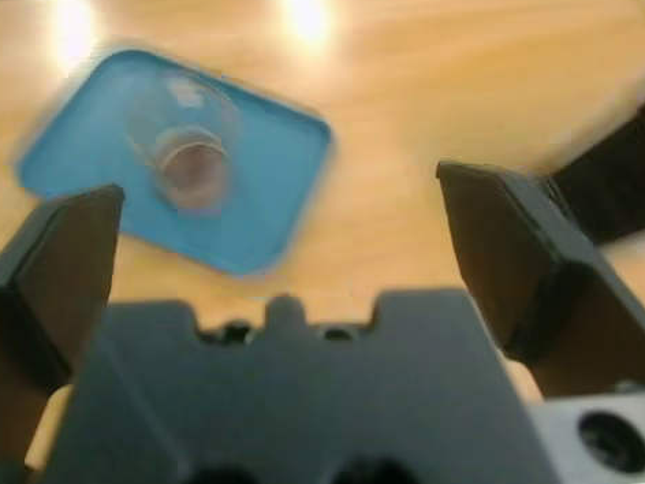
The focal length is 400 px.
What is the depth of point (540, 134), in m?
0.385
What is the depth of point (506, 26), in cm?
43.3
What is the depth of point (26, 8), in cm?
40.3
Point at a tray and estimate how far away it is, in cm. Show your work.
Location: (81, 152)
Edges: (58, 109), (303, 207)
Size in pixels = √((303 − 58)² + (207 − 109)²) = 264 px
Physical size ≈ 23.2 cm
Distance from the camera = focal length × physical size ÷ size in pixels = 400 × 23.2 ÷ 264 = 35.2 cm
